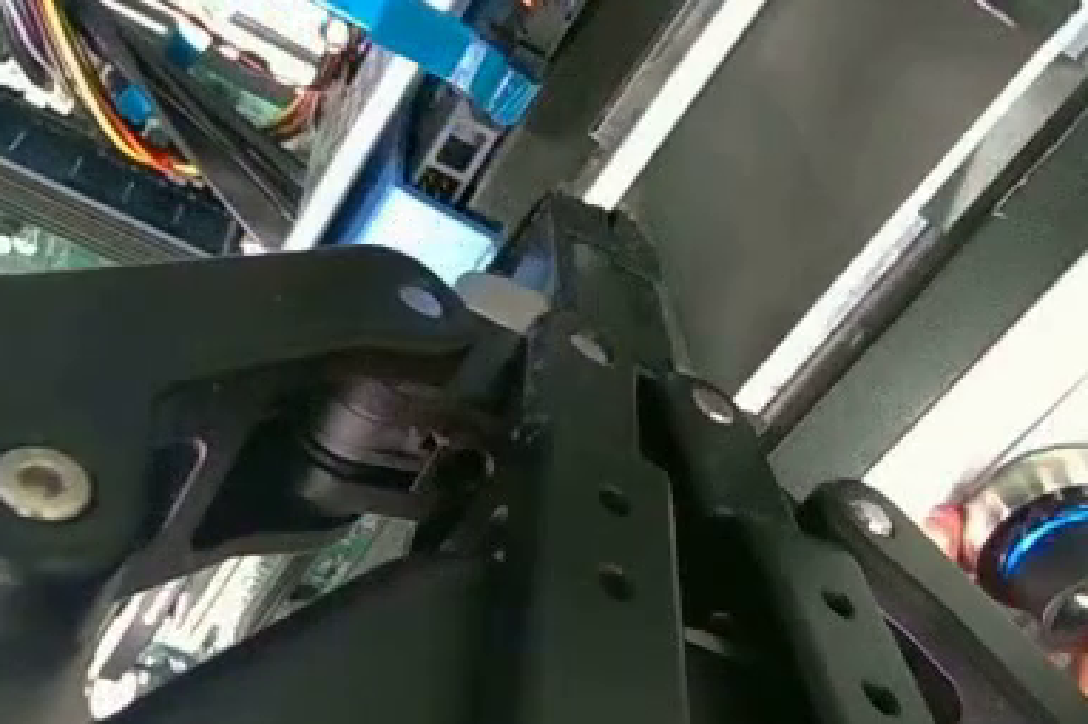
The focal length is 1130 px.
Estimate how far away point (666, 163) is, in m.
0.339
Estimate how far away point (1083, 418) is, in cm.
42.4
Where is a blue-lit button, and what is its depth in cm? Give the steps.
Pixel: (1063, 538)
Opposite edges: (1044, 450), (1077, 655)
Size in pixels = sqrt((1077 - 1044)^2 + (655 - 450)^2) = 208 px
Physical size: about 7.7 cm
Distance = focal length * physical size / size in pixels = 1130 * 7.7 / 208 = 41.8 cm
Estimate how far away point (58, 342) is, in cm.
8.6
